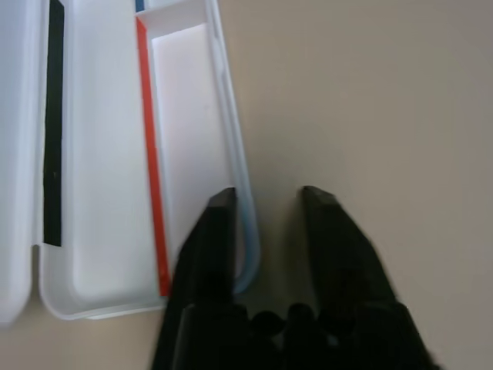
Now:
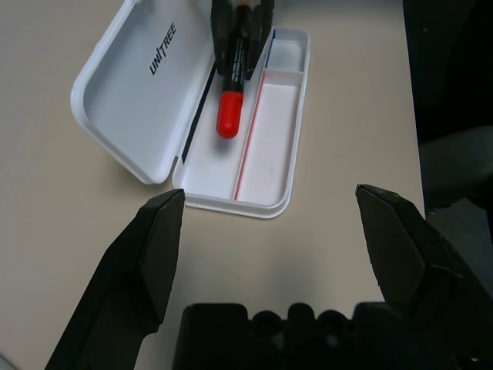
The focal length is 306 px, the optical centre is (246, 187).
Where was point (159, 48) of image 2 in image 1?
out of view
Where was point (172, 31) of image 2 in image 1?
out of view
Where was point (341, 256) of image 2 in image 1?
out of view
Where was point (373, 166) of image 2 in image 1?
out of view
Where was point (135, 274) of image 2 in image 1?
on the gripper
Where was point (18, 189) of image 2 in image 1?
out of view
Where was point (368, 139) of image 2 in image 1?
out of view
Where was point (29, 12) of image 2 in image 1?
out of view
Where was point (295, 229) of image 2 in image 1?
out of view
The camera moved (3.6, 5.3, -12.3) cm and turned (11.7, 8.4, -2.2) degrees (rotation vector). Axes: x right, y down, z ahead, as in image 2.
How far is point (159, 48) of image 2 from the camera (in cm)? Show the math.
In image 1: out of view, so can't triangulate
Depth by eye: about 21.3 cm
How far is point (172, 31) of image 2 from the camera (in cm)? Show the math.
In image 1: out of view, so can't triangulate
Depth by eye: about 22.8 cm
